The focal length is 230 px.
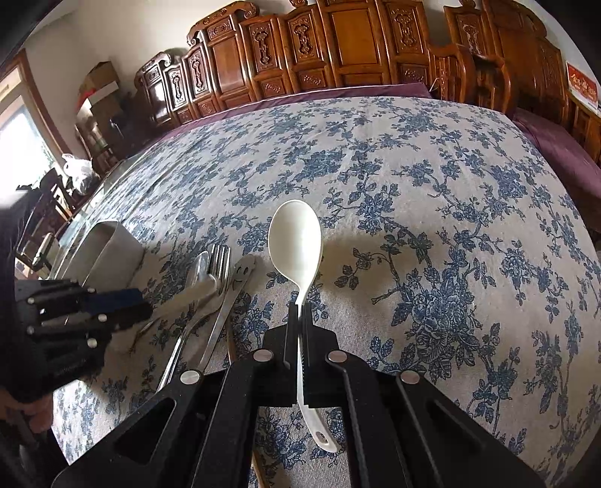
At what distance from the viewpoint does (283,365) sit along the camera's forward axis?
78 millimetres

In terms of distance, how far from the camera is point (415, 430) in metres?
0.045

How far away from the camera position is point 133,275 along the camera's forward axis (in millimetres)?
232

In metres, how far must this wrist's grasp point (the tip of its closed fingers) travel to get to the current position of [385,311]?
0.055

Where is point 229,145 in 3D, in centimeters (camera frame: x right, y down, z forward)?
(-12.9, -20.2, 38.4)

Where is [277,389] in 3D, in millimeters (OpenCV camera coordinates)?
(-7, 46, 68)

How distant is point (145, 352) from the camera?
0.162 metres

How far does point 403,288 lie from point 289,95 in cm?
111.2

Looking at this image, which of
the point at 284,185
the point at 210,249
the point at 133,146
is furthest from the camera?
the point at 133,146

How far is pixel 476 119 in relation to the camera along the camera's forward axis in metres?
0.267

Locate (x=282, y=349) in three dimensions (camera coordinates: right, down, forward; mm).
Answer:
(-7, 38, 86)

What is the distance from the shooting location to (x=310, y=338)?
91mm

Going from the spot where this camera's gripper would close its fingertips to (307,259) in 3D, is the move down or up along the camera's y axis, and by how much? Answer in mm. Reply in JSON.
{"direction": "up", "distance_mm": 32}

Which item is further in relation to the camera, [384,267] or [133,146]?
[133,146]

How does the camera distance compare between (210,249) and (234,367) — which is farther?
(210,249)

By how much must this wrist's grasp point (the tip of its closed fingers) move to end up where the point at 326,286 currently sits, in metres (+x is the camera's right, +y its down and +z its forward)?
(0.018, -0.013, 0.033)

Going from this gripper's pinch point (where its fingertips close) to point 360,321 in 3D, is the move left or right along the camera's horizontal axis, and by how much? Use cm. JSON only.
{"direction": "right", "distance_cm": 3.8}

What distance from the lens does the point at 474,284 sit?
0.422 feet

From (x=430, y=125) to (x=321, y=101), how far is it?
253mm

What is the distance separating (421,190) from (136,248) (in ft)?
1.076

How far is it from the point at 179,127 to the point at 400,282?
5.507ft

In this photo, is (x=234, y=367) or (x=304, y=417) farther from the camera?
(x=304, y=417)

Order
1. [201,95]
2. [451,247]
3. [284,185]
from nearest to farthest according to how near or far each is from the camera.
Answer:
1. [451,247]
2. [284,185]
3. [201,95]

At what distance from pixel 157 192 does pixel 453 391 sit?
47.8cm

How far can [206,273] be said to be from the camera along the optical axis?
187 mm

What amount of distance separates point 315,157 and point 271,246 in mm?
153

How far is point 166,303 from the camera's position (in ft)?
0.617
